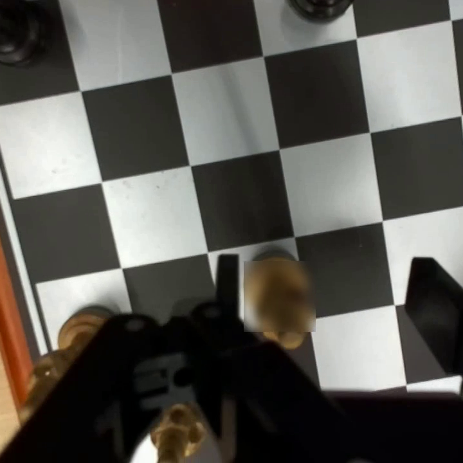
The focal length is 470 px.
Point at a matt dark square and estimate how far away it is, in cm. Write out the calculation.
Pixel: (315, 78)
Opposite edges: (309, 49), (326, 140)
Span in the image = √((326 - 309)² + (140 - 49)²) = 93 px
Physical span ≈ 3.8 cm
Distance from the camera = focal length × physical span / span in the image = 470 × 3.8 / 93 = 19.2 cm
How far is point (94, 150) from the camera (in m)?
0.207
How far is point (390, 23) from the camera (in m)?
0.198
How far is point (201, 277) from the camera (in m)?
0.218
